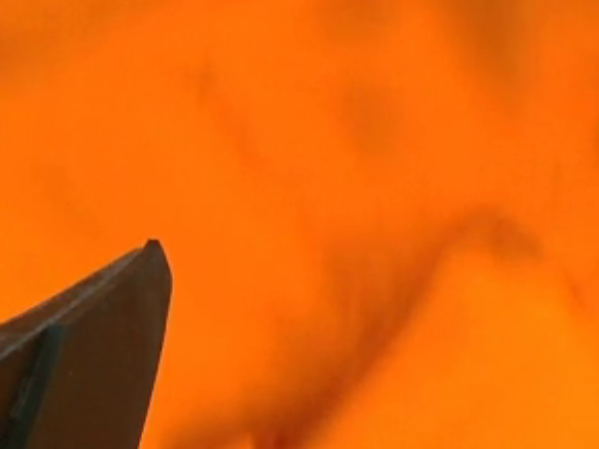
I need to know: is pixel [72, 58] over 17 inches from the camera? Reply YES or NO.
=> NO
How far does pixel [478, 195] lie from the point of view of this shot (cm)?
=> About 23.6 centimeters.
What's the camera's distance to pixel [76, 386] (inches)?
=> Estimated at 4.5 inches.
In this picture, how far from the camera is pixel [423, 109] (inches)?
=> Roughly 9.1 inches from the viewpoint.
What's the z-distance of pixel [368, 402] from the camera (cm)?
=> Maybe 25.2 centimeters.
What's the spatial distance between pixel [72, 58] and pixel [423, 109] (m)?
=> It's about 0.105 meters.
